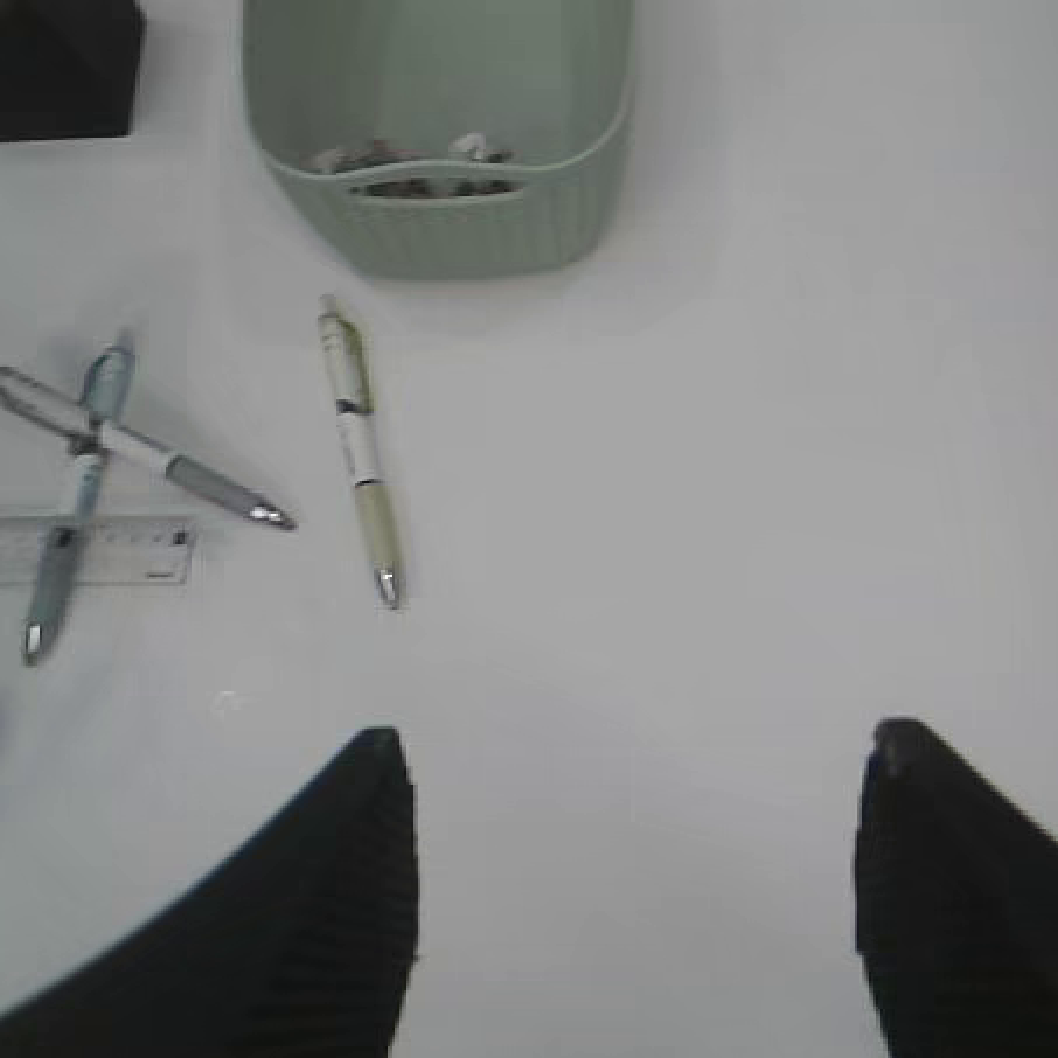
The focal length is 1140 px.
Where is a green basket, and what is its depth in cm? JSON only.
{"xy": [414, 75], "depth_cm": 56.1}
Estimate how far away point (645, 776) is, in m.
0.45
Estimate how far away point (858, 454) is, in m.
0.49
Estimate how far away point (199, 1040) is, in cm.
6.8
